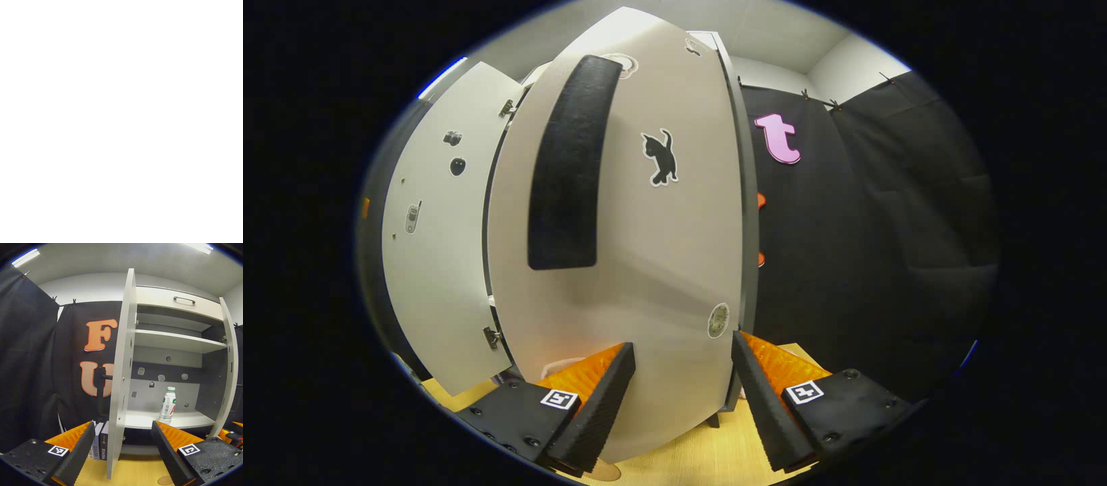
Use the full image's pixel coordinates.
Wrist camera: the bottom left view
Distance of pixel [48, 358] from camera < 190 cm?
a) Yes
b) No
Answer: a)
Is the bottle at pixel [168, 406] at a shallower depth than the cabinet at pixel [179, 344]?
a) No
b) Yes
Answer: b)
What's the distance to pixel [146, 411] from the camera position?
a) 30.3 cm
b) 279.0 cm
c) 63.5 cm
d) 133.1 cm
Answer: c)
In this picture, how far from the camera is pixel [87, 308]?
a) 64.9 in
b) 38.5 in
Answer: b)
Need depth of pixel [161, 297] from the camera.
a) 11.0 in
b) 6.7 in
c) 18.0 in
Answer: c)
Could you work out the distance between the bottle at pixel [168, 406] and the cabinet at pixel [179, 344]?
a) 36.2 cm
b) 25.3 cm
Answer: a)
